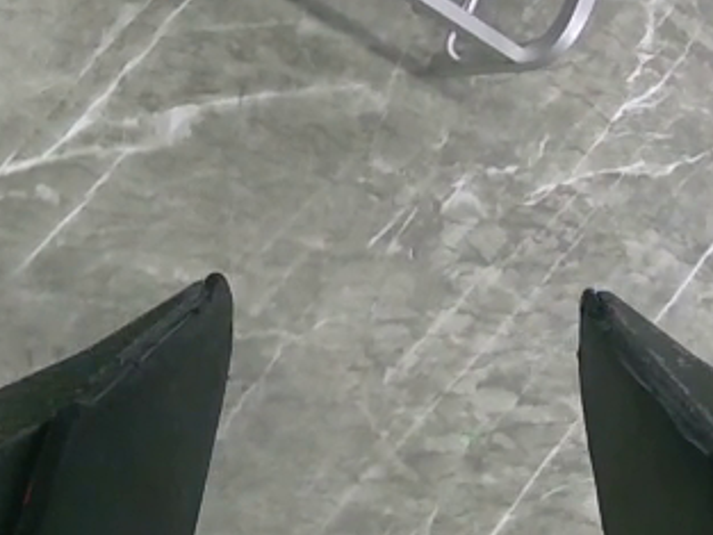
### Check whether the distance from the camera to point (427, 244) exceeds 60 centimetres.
No

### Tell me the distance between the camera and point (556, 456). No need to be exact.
47 centimetres

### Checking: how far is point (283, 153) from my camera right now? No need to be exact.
37 centimetres

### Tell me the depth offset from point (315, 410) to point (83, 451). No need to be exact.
-31 centimetres

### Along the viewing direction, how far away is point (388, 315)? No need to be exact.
41 centimetres

